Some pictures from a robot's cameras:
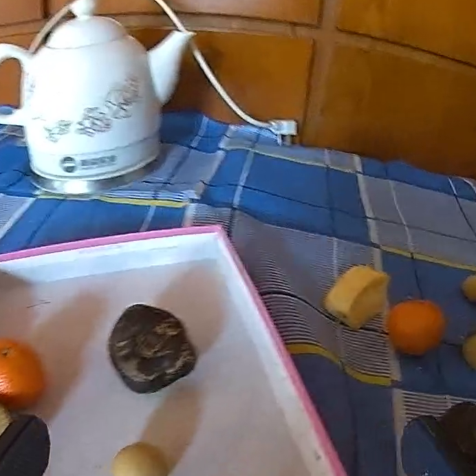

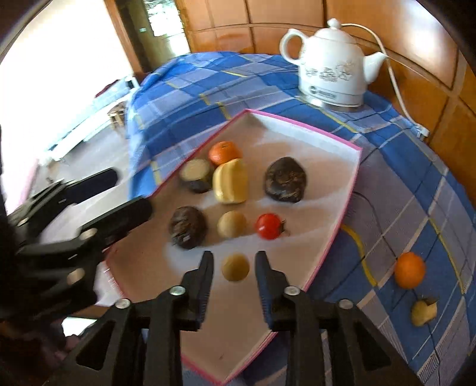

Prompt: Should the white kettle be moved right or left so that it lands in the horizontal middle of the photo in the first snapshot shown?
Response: Right.

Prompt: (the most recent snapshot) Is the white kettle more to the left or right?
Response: Right.

